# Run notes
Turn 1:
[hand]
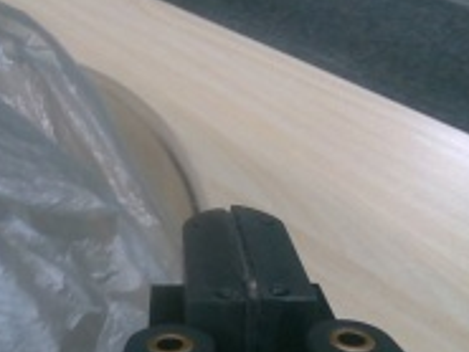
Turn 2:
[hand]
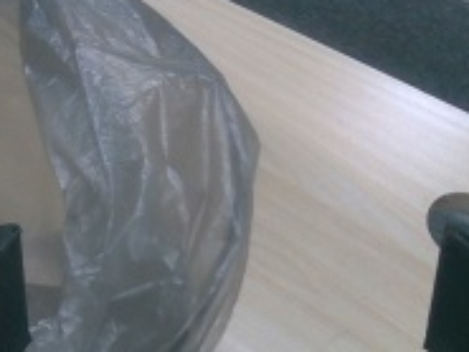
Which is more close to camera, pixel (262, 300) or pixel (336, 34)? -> Pixel (262, 300)
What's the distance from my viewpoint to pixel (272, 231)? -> 0.320 m
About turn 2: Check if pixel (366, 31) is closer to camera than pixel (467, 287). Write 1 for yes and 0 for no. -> 0
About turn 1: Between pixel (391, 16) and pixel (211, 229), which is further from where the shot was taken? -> Pixel (391, 16)
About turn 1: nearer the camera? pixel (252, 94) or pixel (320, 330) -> Pixel (320, 330)
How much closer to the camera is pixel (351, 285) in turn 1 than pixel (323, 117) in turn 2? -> 0.083 m
